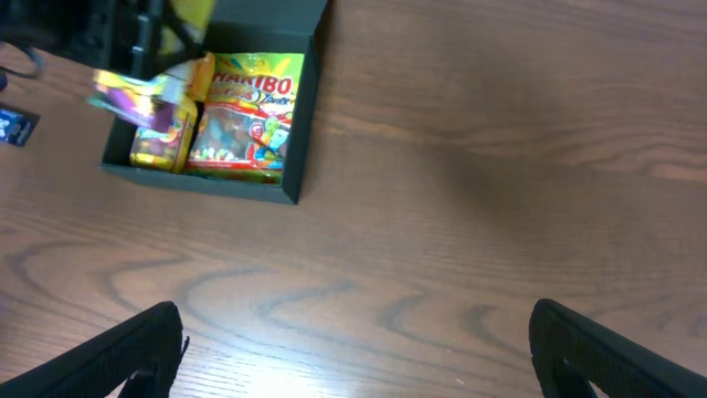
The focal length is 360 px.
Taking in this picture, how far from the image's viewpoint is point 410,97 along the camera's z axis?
1.525 ft

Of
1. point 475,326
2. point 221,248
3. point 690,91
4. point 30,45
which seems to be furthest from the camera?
point 690,91

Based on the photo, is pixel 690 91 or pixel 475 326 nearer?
pixel 475 326

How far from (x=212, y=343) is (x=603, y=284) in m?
0.447

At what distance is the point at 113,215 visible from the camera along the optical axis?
0.437 meters

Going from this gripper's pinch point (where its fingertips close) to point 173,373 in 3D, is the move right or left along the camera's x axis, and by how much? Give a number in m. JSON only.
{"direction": "left", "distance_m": 0.048}

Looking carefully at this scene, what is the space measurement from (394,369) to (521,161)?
0.288m

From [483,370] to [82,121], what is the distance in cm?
58.1

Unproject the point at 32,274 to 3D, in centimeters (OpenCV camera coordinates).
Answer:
(-37.8, 9.2, 42.2)

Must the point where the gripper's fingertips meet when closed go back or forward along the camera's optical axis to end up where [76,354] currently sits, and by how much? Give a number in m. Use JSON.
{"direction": "back", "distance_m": 0.025}

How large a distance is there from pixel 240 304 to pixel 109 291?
0.156 metres

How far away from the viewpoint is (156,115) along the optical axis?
1.047ft

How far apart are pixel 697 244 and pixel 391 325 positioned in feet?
1.207

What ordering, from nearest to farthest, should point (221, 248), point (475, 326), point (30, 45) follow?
point (30, 45) < point (475, 326) < point (221, 248)

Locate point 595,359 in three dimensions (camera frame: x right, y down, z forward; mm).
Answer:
(46, 30, 66)

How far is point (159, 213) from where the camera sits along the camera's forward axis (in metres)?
0.436

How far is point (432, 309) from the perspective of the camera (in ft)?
1.320

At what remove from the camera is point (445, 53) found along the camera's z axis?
0.479 m

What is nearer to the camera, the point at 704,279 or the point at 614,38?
the point at 704,279

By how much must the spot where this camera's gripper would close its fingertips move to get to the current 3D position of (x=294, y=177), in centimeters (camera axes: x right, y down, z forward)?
(-6.2, -5.7, 30.9)

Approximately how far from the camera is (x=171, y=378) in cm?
9.5

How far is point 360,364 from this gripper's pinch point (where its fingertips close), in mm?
331

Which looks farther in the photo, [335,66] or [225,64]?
[335,66]

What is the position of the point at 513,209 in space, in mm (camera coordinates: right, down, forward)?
(195, 14, 427)

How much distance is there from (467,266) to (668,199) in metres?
0.259

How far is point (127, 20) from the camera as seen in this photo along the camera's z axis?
0.244m

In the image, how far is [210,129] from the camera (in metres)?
0.425
